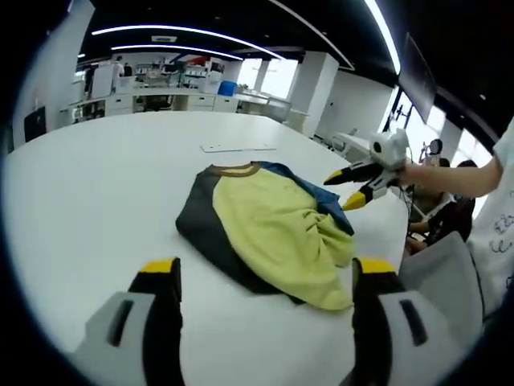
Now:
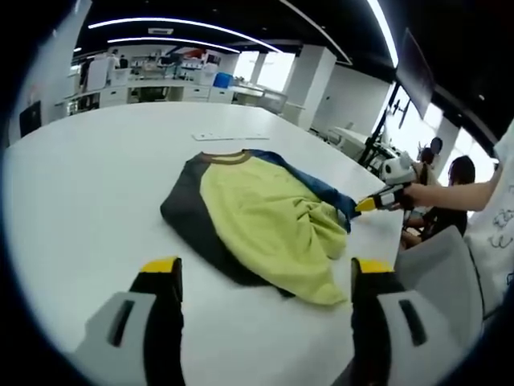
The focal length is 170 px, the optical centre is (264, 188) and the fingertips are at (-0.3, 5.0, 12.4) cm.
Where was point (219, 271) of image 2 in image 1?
[233, 280]
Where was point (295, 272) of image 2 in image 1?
[306, 280]
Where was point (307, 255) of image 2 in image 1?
[316, 264]
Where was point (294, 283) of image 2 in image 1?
[304, 291]
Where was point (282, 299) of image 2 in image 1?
[293, 306]
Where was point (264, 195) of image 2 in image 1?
[274, 208]
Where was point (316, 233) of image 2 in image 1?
[325, 243]
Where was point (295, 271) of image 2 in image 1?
[306, 280]
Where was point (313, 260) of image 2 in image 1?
[322, 269]
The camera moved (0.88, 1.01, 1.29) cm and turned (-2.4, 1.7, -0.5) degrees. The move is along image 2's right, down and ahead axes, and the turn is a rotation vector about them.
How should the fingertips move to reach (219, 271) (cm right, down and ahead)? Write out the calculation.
Same point in image 1: (233, 280)
Lens distortion: too large to triangulate
Depth by eye ≈ 18.5 cm
Right of the camera ≈ -5.6 cm
Down from the camera ≈ 10.2 cm
From the fingertips = (right, down, depth) − fingertips = (-5.6, 10.2, 18.5) − (-0.3, 5.0, 12.4) = (-5.3, 5.2, 6.1) cm
Is that point where the fingertips would close? no
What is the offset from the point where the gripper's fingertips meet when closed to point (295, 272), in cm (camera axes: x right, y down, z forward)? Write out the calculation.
Same point in image 1: (306, 280)
Lens distortion: too large to triangulate
Depth by eye ≈ 18.2 cm
Right of the camera ≈ 3.7 cm
Down from the camera ≈ 10.0 cm
From the fingertips = (right, down, depth) − fingertips = (3.7, 10.0, 18.2) − (-0.3, 5.0, 12.4) = (4.0, 5.0, 5.8) cm
Is that point where the fingertips would close? no
